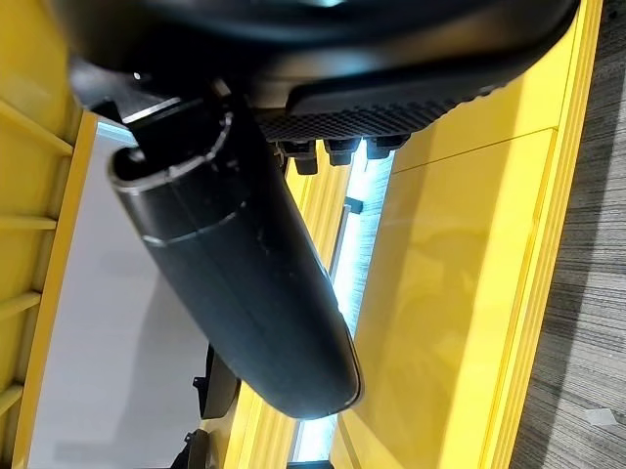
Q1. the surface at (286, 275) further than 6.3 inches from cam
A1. no

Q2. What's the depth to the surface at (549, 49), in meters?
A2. Estimated at 0.053 meters.

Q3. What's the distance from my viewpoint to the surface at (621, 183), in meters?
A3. The depth is 0.485 meters.

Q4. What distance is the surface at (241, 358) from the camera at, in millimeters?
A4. About 73 millimeters from the camera.

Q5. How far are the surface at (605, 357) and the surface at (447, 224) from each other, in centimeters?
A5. Around 32.6 centimeters.

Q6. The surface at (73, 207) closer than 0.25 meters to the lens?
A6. no

